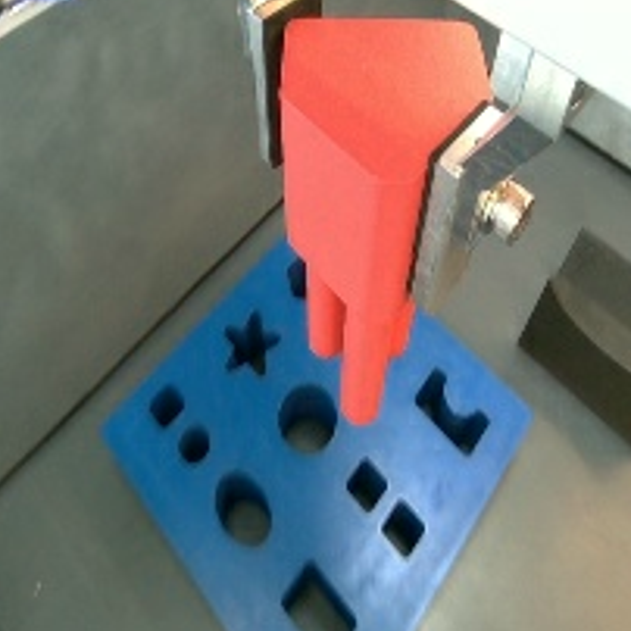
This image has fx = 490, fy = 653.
- How far is the spot at pixel x=148, y=198 from me, looking through this camera?
- Looks like 402 millimeters.
- How far is the blue board near x=210, y=501 from me, looking through this camera?
- Looks like 339 millimeters.
- How far is the spot at pixel x=623, y=76 from me, looking through this camera?
- Looks like 66 millimeters.
- How far is the spot at pixel x=307, y=432 from me, looking through this camera?
- Looks like 411 millimeters.
